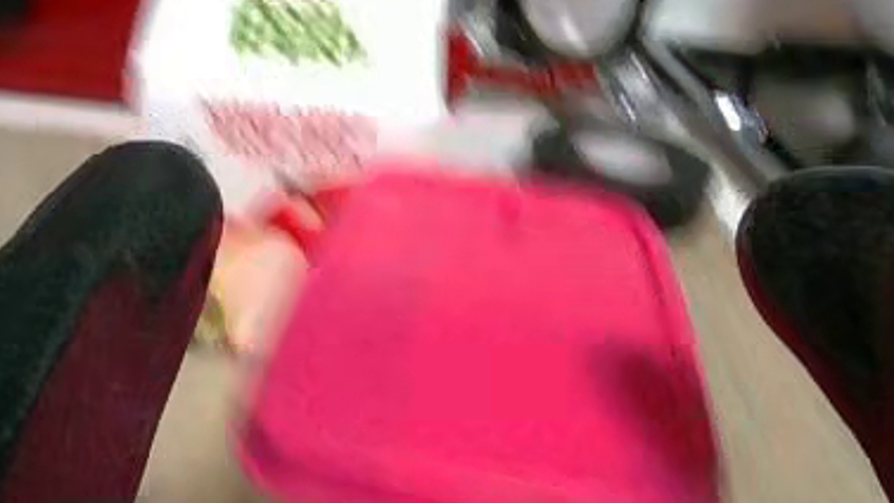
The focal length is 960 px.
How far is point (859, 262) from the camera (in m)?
0.08
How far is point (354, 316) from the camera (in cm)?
13.3
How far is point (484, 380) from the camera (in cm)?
12.1
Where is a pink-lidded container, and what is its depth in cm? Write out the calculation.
Pixel: (480, 437)
Opposite edges: (240, 447), (714, 447)
Size in the image = 714 - 240 = 474 px
Physical size ≈ 5.6 cm
Distance = focal length · physical size / size in the image = 960 · 5.6 / 474 = 11.3 cm
